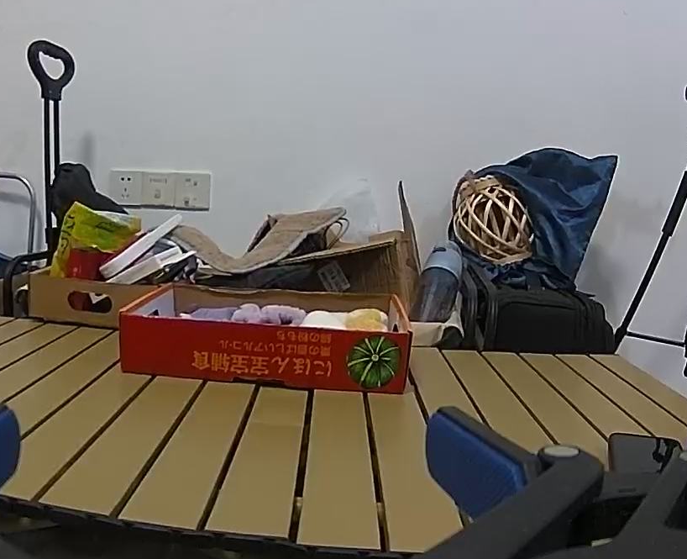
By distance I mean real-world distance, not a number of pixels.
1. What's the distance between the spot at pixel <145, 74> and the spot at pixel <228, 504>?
Just about 128.9 centimetres.
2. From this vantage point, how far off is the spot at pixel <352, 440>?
I'd estimate 55.1 centimetres.
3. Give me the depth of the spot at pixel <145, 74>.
Approximately 143.8 centimetres.
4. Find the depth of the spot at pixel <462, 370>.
The depth is 79.9 centimetres.
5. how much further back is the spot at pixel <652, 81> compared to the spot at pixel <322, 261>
By about 30.0 centimetres.
